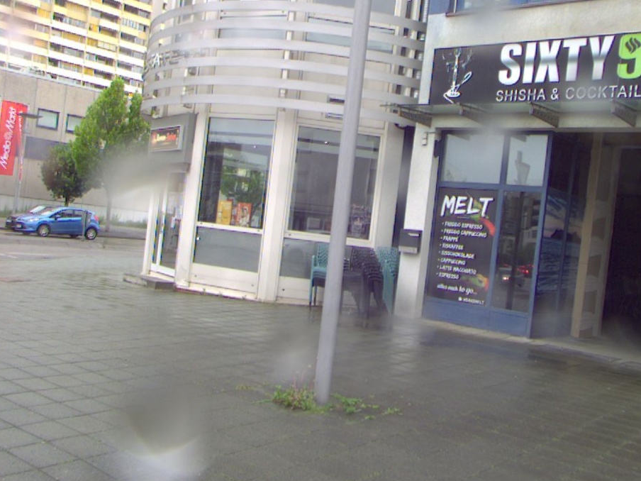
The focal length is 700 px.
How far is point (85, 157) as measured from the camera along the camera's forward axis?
43.0 m

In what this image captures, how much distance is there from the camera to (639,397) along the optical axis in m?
7.13

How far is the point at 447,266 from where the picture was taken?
37.9ft

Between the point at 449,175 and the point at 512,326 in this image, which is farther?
the point at 449,175

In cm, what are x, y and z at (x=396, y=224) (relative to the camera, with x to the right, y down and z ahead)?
(139, -28, 1280)

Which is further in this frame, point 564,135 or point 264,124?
point 264,124

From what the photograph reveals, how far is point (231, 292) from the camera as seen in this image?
12.8 meters

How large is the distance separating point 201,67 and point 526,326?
23.2 ft

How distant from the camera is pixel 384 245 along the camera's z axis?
41.2 feet

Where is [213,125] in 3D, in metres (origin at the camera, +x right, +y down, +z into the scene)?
(-2.02, -2.08, 13.16)

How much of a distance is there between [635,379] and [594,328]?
432 cm

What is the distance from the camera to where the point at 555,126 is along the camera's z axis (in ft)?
33.5

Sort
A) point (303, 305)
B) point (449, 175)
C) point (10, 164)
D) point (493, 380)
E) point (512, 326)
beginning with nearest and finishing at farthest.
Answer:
point (493, 380)
point (512, 326)
point (449, 175)
point (303, 305)
point (10, 164)

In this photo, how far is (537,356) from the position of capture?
9.09 meters

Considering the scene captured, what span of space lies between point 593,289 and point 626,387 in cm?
487

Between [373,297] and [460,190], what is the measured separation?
239 centimetres

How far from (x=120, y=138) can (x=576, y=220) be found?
35.6m

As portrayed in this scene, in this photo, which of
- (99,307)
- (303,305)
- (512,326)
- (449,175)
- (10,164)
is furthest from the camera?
(10,164)

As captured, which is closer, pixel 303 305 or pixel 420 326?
pixel 420 326

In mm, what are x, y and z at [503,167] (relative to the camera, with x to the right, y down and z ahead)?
(2887, -1112, 11024)

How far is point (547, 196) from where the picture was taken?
34.6ft

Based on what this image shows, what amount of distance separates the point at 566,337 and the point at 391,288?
2.99m

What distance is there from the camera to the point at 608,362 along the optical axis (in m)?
9.05
